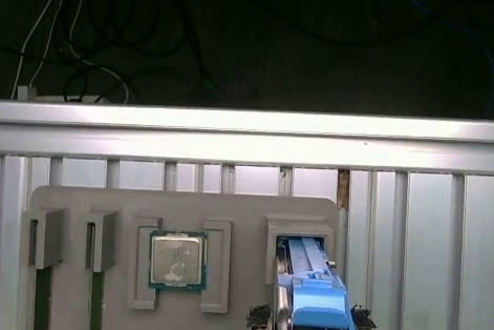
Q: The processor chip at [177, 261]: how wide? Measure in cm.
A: roughly 3.6 centimetres
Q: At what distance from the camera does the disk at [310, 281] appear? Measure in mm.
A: roughly 152 millimetres
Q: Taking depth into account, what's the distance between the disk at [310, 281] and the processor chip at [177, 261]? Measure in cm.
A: roughly 13.7 centimetres
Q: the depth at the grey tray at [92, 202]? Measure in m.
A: roughly 0.276 metres
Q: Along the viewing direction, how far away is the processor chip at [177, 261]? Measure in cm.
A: roughly 26.5 centimetres
